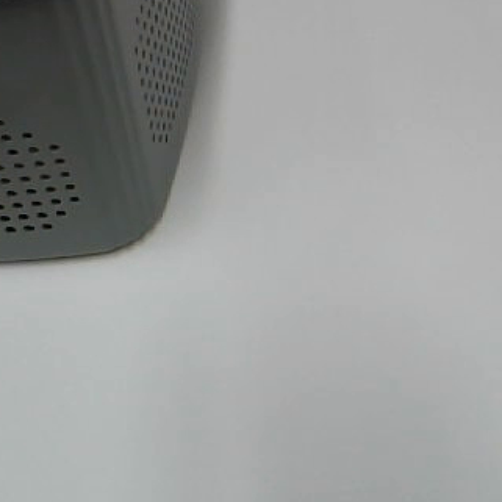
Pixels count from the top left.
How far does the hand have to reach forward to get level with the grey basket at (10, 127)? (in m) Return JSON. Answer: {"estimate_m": 0.265}
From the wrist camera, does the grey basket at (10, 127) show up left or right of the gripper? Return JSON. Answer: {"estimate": "left"}
